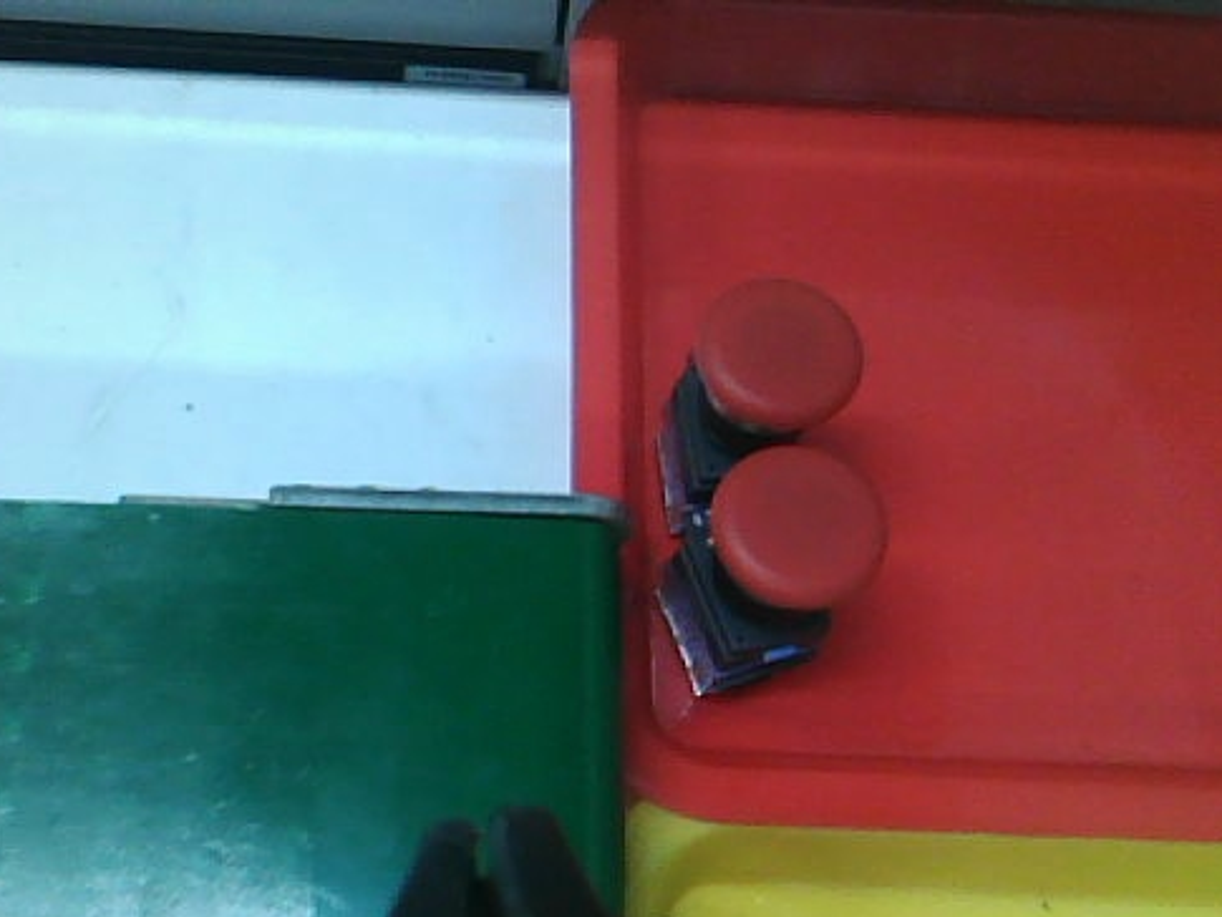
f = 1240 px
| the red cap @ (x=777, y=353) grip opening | 1.5 inches. |
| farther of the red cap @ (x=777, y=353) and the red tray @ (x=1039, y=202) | The red tray. |
